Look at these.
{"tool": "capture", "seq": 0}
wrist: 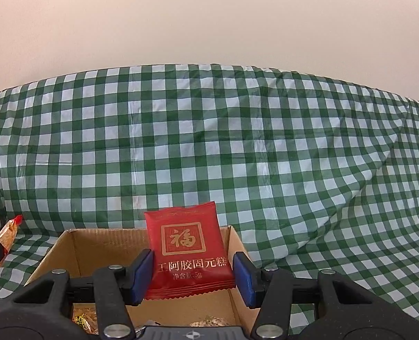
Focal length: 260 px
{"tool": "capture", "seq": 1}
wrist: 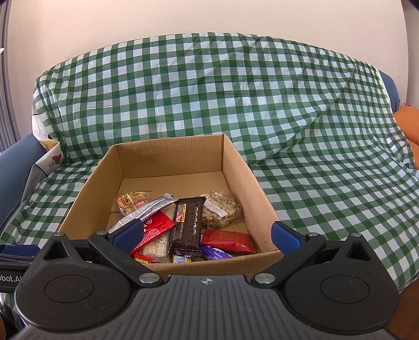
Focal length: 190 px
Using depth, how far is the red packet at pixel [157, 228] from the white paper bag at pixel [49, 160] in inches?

That's roughly 21.4 inches.

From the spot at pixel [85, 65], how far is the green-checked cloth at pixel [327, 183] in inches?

I get 35.9 inches.

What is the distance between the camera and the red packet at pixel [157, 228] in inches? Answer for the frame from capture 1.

11.8 inches.

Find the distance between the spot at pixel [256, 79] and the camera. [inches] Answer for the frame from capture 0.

The camera is 24.2 inches from the spot at pixel [256, 79].

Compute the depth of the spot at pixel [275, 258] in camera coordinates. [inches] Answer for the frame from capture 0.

It's 19.9 inches away.

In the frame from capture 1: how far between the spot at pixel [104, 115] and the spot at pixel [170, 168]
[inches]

approx 14.2 inches

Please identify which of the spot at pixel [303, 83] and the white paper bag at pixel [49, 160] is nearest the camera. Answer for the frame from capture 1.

Pretty sure it's the white paper bag at pixel [49, 160].

